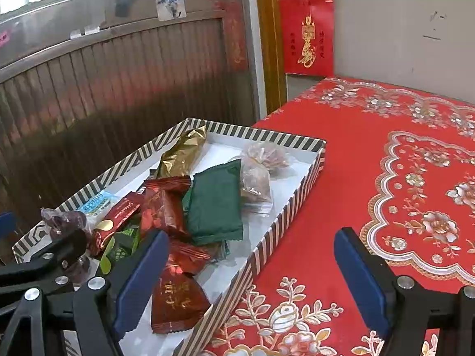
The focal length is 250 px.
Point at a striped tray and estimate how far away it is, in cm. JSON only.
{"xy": [209, 322], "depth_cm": 13.8}
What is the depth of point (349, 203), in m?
0.254
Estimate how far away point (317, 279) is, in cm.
18.5
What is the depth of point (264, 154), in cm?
28.5
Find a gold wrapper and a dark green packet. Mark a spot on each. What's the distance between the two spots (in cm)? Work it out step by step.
Gold wrapper: pixel (177, 161), depth ≈ 31.3 cm
Dark green packet: pixel (212, 202), depth ≈ 21.7 cm
Gap in the image plane ≈ 6.9 cm
Depth gap = 31.3 − 21.7 = 9.6 cm
Total distance = √(gap in the image plane² + depth gap²) = √(6.9² + 9.6²) = 11.8 cm
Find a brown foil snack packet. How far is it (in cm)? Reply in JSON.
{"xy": [180, 302], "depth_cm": 15.3}
